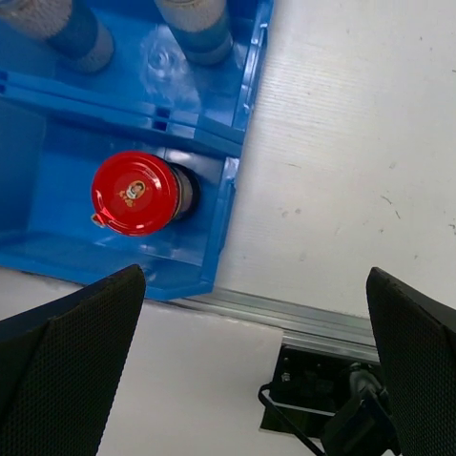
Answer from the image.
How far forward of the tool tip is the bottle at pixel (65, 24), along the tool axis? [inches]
10.1 in
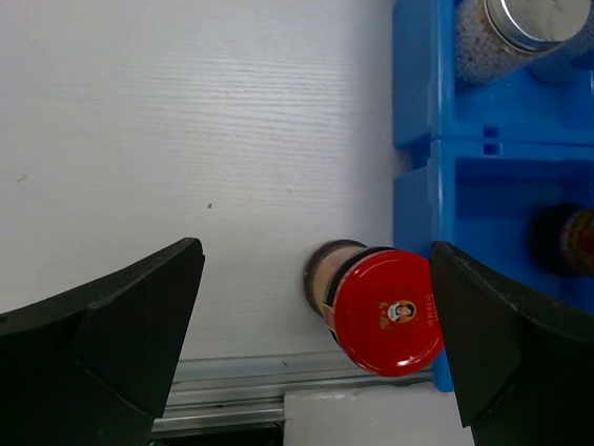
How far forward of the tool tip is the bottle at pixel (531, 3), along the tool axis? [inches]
5.4 in
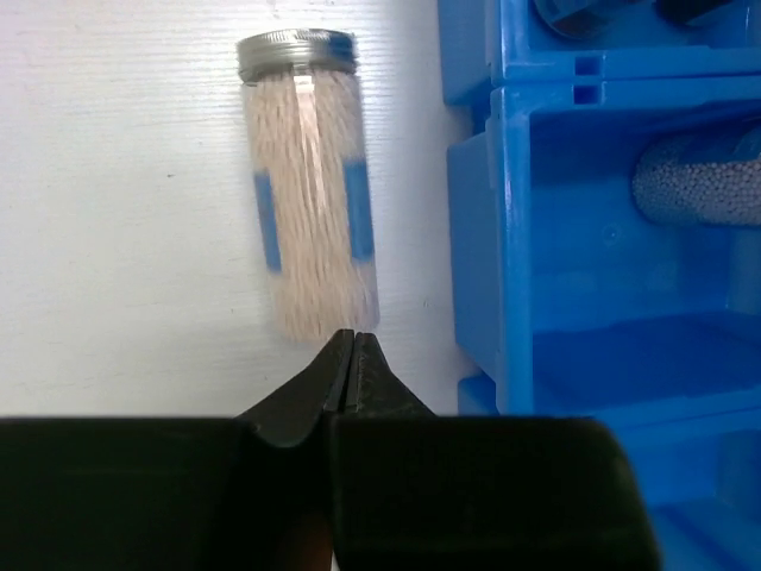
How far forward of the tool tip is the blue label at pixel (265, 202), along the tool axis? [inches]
3.7 in
